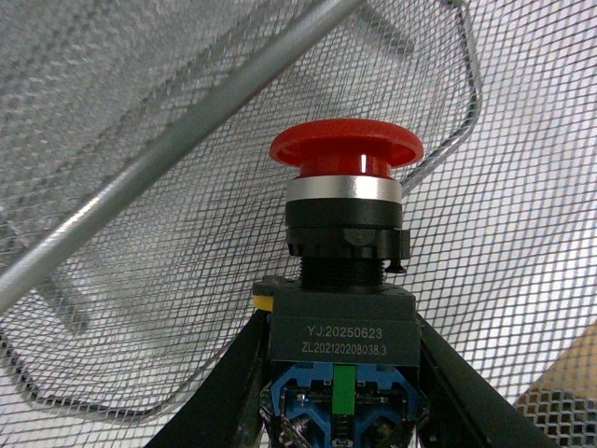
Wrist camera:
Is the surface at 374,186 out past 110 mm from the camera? no
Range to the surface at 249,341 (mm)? about 79 mm
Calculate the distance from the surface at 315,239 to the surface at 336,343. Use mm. about 22 mm
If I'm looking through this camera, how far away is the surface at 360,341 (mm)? about 77 mm
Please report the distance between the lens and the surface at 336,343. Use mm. about 77 mm
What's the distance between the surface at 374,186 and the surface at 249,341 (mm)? about 43 mm
